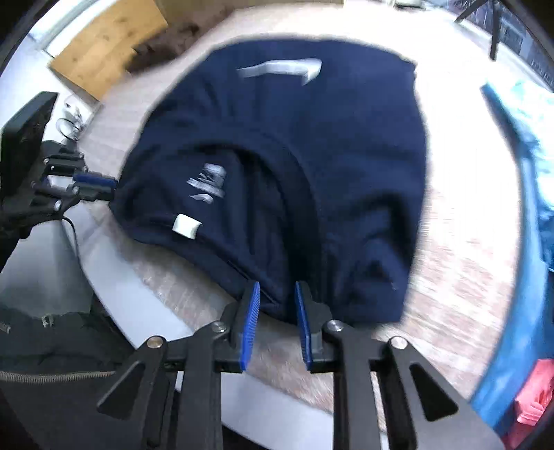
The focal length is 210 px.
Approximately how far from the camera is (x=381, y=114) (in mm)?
119

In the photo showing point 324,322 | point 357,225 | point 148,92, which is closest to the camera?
point 324,322

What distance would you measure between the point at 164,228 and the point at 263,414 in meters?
0.153

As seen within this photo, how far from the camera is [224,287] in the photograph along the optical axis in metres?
0.123

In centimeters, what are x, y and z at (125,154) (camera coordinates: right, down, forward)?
(-22.5, -11.6, 24.2)

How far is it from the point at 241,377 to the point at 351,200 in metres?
0.134

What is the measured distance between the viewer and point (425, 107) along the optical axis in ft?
0.452

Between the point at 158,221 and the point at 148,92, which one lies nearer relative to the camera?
the point at 158,221

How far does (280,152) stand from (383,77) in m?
0.125

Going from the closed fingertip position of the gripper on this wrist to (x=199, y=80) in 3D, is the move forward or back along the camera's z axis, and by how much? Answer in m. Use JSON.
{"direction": "forward", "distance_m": 0.032}

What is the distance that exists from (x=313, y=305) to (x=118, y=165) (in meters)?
0.323

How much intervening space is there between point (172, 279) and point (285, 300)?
4.09 inches

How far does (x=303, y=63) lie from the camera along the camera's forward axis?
0.487 ft

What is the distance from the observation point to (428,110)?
13.6 centimetres

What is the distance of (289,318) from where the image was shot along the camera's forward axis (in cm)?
11.4

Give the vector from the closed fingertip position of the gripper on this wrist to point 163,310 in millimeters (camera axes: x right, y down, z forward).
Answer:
(-99, 31, 28)

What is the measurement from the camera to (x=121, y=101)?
330 mm

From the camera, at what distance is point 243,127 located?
0.135 metres

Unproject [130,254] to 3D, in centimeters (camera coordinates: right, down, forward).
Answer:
(-14.9, 2.3, 17.9)

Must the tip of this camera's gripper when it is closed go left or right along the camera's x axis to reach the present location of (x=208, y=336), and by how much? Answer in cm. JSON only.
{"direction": "left", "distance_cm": 2.6}

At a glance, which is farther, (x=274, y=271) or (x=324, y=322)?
(x=274, y=271)

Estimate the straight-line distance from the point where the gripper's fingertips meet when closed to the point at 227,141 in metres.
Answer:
0.103

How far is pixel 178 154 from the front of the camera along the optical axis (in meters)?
0.141

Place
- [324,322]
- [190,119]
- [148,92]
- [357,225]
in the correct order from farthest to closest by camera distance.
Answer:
[148,92] > [190,119] > [357,225] > [324,322]

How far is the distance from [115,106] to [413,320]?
0.651 m

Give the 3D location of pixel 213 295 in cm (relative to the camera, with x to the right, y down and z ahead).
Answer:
(-4.6, 4.5, 14.2)

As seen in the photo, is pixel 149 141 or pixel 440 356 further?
pixel 149 141
